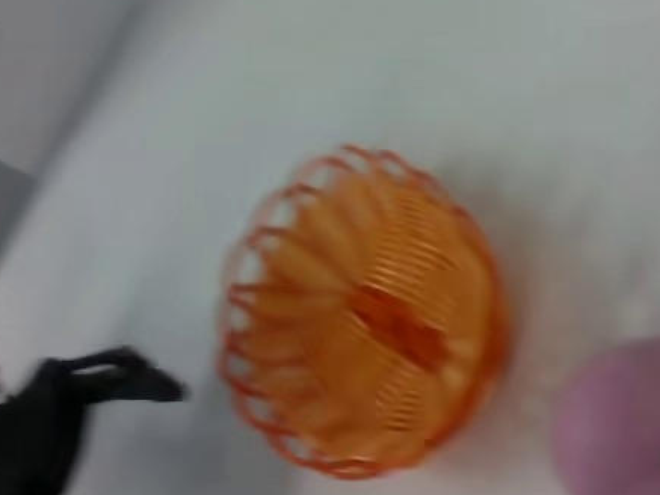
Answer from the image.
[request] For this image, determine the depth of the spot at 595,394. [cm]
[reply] 25.5 cm
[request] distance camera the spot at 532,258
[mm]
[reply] 363 mm
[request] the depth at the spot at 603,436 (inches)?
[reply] 9.8 in
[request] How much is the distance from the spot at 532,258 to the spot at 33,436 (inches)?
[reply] 8.9 in
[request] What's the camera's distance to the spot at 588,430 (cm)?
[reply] 25.3 cm
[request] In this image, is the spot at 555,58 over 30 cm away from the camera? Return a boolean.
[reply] True
